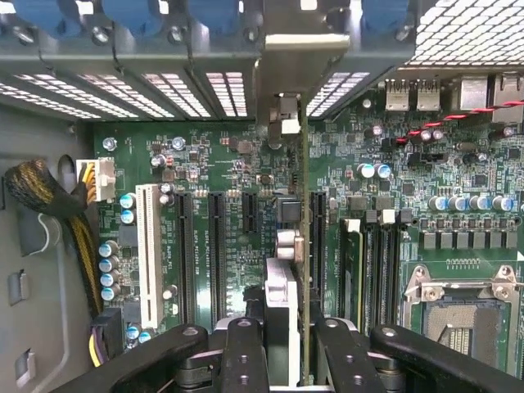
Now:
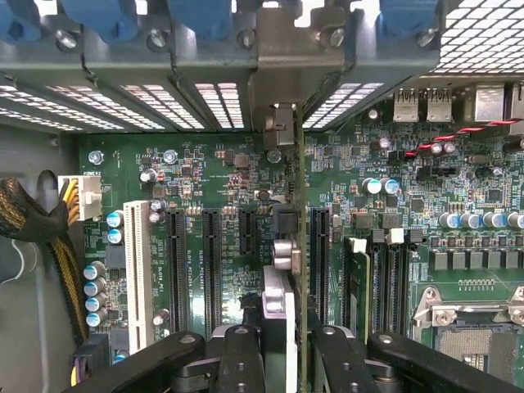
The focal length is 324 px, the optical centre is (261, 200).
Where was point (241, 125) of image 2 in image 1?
[245, 113]
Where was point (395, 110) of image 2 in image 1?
[388, 100]
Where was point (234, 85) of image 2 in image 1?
[240, 74]
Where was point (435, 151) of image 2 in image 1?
[425, 138]
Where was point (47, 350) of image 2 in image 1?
[67, 320]
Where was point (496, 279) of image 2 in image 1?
[481, 258]
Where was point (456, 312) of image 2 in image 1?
[443, 288]
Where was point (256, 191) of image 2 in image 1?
[258, 176]
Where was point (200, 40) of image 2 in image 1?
[212, 35]
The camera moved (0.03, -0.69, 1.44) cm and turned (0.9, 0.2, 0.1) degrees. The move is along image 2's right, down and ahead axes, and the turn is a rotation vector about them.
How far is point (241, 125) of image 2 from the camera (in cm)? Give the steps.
In image 1: (245, 113)
Lens distortion: small
Corrected for the turn = (245, 113) rotated by (-0.9, -0.2, -0.1) degrees = (244, 118)
Parallax in y = 118 - 125 = -7 px, too small to triangulate
Depth by eye: about 16.0 cm
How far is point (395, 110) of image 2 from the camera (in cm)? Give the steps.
In image 1: (388, 100)
Lens distortion: small
Corrected for the turn = (388, 100) rotated by (-0.9, -0.2, -0.1) degrees = (386, 105)
Parallax in x = 386 - 395 = -9 px, too small to triangulate
Depth by eye: about 16.9 cm
